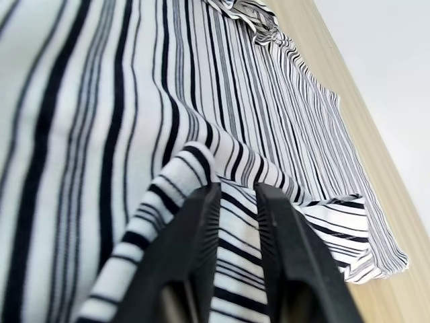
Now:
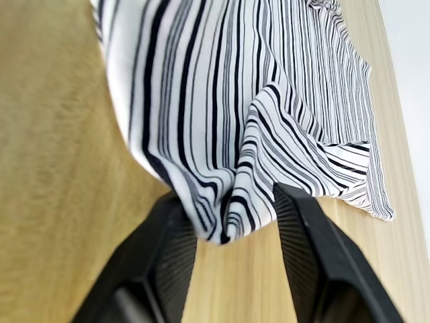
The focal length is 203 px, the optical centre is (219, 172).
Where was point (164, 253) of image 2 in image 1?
on the gripper
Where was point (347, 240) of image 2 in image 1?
on the gripper
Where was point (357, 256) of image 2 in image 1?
on the gripper
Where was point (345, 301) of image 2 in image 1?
on the gripper
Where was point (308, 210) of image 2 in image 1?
on the gripper
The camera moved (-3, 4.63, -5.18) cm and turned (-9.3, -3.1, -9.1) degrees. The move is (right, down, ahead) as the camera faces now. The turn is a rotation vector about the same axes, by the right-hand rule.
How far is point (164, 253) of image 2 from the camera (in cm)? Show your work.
Match in image 1: it moves with the camera, so can't triangulate
Depth by eye: about 6.1 cm
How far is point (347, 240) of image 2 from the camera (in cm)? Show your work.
Match in image 1: it moves with the camera, so can't triangulate
Depth by eye: about 6.3 cm
